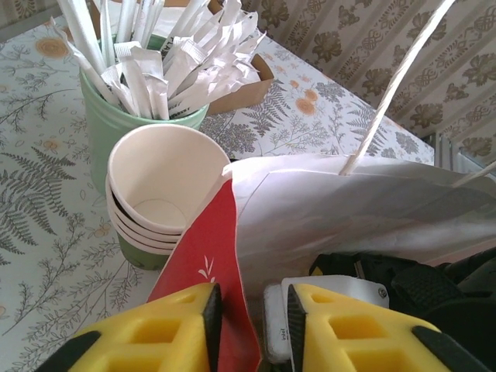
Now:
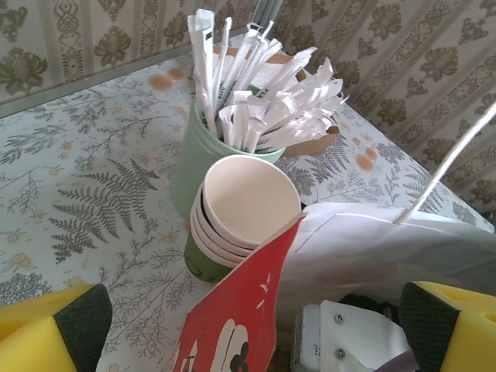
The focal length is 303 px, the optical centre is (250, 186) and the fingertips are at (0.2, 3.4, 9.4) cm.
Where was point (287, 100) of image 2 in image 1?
[188, 47]
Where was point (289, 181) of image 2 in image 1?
[215, 144]
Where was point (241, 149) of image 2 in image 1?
[152, 117]
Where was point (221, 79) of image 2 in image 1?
[112, 32]
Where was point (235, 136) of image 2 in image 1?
[138, 103]
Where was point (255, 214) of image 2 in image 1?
[188, 187]
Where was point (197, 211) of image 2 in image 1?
[111, 204]
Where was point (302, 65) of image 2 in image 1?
[207, 1]
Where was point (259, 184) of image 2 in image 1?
[183, 154]
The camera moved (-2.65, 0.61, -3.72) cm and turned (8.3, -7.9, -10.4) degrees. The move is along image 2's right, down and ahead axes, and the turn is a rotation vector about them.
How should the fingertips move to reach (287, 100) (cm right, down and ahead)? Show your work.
Match in image 1: (188, 47)
Lens distortion: small
Without the rotation = (188, 47) rotated by (-8.3, 7.9, 10.4) degrees = (253, 94)
Parallax in x = 253 − 287 = -34 px
Pixels from centre = 253 − 250 = 3 px
Depth = (focal length × move right − pixels from centre × move ahead) ÷ parallax = (303 × (-2.65) − 3 × (-3.72)) ÷ (-34) = (-802.95 − (-11.16)) ÷ (-34) = -791.79 ÷ (-34) = 23.3 cm
Right of the camera = (x − centre x) × depth ÷ focal length = (287 − 250) × 23.3 ÷ 303 = 2.8 cm
Down from the camera = (y − centre y) × depth ÷ focal length = (100 − 186) × 23.3 ÷ 303 = -6.6 cm
Offset = (right, down, depth) − fingertips = (2.8, -6.6, 23.3) − (0.2, 3.4, 9.4) = (2.6, -10.0, 13.9) cm
Between the fingers? no
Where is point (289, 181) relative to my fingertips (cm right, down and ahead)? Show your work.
Match in image 1: (215, 144)
Lens distortion: small
Without the rotation = (215, 144) rotated by (-8.3, 7.9, 10.4) degrees = (261, 186)
Parallax in x = 261 − 289 = -28 px
Pixels from centre = 261 − 250 = 11 px
Depth = (focal length × move right − pixels from centre × move ahead) ÷ parallax = (303 × (-2.65) − 11 × (-3.72)) ÷ (-28) = (-802.95 − (-40.92)) ÷ (-28) = -762.03 ÷ (-28) = 27.2 cm
Right of the camera = (x − centre x) × depth ÷ focal length = (289 − 250) × 27.2 ÷ 303 = 3.5 cm
Down from the camera = (y − centre y) × depth ÷ focal length = (181 − 186) × 27.2 ÷ 303 = -0.4 cm
Offset = (right, down, depth) − fingertips = (3.5, -0.4, 27.2) − (0.2, 3.4, 9.4) = (3.3, -3.8, 17.8) cm
Between the fingers? no
